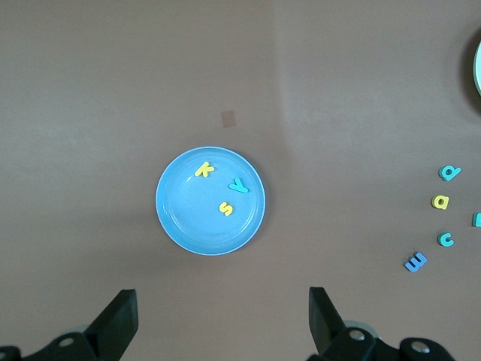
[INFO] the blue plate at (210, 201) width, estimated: 198 mm
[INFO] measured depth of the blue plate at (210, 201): 542 mm
